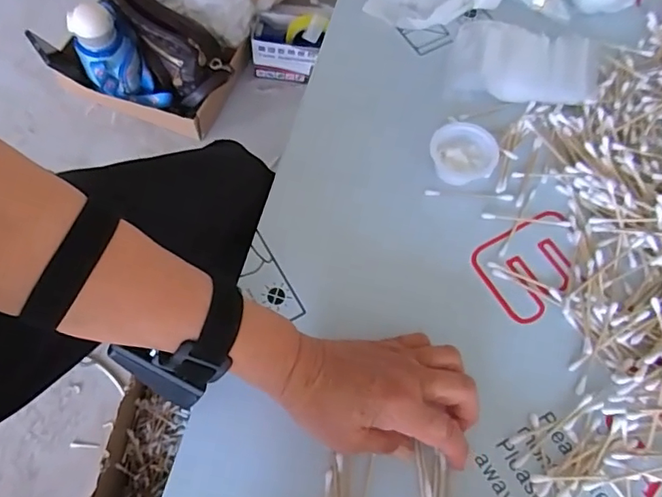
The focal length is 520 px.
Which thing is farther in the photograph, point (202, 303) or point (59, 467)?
point (59, 467)

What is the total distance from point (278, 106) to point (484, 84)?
0.635m

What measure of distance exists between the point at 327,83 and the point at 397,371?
0.950ft

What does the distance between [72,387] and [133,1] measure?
67.2cm

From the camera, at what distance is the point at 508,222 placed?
1.463 ft

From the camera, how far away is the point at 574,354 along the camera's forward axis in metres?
0.403

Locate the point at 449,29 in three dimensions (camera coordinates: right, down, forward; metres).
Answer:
(0.116, -0.217, 0.530)

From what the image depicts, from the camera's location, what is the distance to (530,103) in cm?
48.6

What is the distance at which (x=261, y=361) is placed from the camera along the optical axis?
0.322 metres

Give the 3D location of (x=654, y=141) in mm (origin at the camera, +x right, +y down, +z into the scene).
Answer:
(276, -92, 475)

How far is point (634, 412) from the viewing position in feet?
1.207

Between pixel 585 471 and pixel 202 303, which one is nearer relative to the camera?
pixel 202 303

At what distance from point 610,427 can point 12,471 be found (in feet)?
2.593

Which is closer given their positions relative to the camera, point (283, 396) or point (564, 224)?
point (283, 396)

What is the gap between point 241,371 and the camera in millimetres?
329

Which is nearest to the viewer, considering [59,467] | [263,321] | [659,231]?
[263,321]

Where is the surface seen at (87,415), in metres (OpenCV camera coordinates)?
(-0.384, 0.263, 0.789)

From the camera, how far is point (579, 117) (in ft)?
1.576

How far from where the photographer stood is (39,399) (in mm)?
785

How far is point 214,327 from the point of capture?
0.310 meters

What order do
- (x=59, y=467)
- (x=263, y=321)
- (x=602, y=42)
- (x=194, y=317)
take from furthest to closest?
(x=59, y=467)
(x=602, y=42)
(x=263, y=321)
(x=194, y=317)

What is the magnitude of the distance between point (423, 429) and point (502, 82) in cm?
32.2

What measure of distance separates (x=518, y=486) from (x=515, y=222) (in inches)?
7.90
